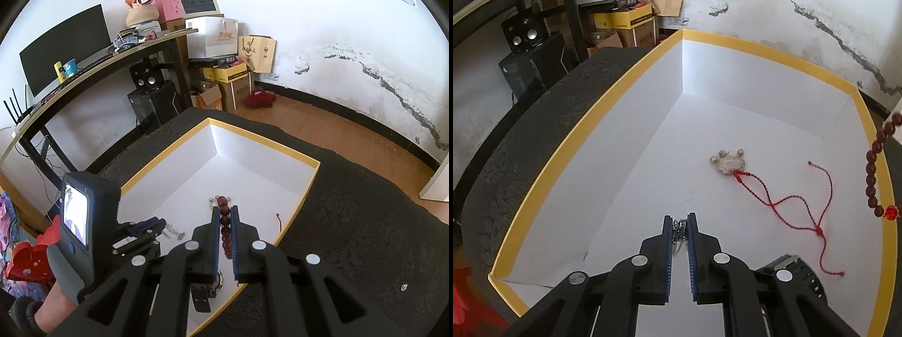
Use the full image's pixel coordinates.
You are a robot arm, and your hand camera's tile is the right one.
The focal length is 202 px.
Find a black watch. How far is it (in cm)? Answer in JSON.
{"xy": [791, 265], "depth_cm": 12.2}
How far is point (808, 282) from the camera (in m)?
0.096
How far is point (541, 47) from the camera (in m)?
0.602
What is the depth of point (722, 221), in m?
0.194
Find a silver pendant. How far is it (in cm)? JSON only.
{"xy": [728, 163], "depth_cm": 22.6}
